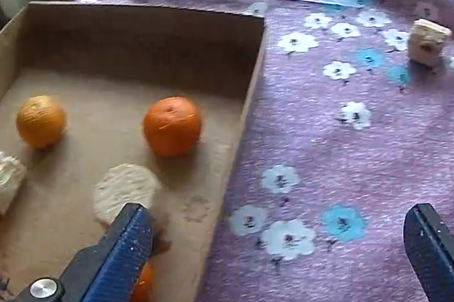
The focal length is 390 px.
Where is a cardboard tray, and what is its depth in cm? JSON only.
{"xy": [108, 62], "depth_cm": 25.9}
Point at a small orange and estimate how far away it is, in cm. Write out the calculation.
Position in the image: (173, 124)
Endpoints: (172, 97), (172, 156)
Size in the image = 156 − 97 = 59 px
Real size ≈ 3.2 cm
Distance = focal length × real size ÷ size in the image = 390 × 3.2 ÷ 59 = 21.2 cm
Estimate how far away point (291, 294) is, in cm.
16.9
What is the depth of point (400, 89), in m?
0.25
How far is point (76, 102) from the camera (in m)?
0.24
